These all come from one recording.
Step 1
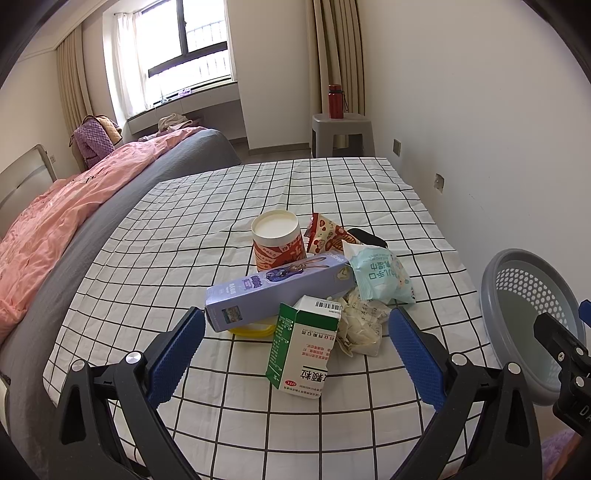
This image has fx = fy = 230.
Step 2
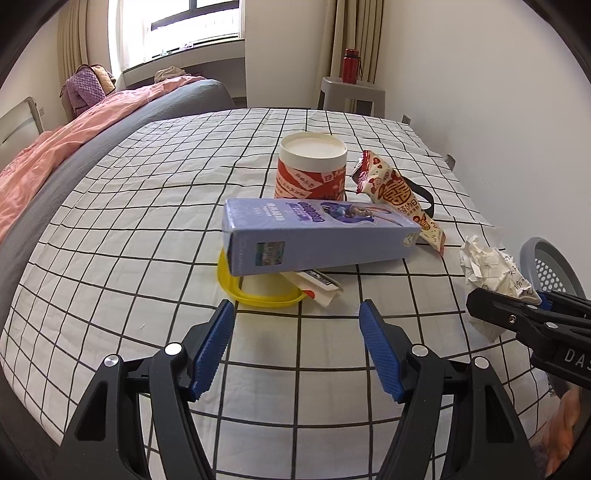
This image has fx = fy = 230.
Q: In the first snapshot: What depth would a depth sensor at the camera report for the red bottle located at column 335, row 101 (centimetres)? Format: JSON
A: {"estimate_cm": 93.6}
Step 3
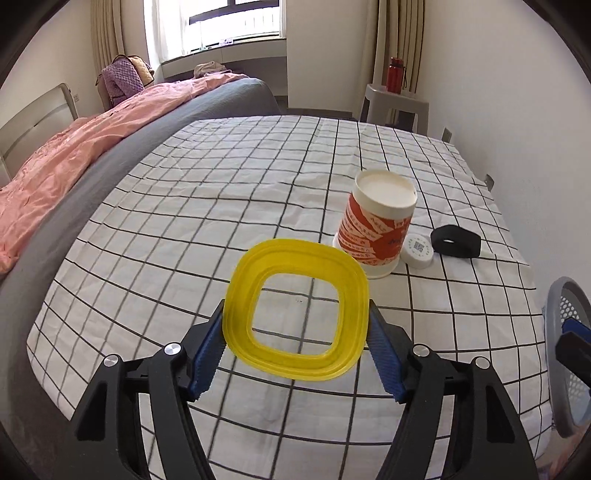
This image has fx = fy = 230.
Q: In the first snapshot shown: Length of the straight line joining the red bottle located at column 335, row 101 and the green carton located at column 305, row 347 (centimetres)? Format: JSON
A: {"estimate_cm": 113.8}
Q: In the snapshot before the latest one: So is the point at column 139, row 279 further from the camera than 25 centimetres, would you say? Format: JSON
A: {"estimate": false}
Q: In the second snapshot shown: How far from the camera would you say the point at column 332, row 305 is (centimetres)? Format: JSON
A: {"estimate_cm": 16.3}
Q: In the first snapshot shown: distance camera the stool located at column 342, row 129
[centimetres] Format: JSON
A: {"estimate_cm": 95.1}
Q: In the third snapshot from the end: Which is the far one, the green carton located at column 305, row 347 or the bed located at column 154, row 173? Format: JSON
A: {"estimate": "bed"}
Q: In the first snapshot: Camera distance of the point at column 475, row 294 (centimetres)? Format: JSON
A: {"estimate_cm": 23.1}
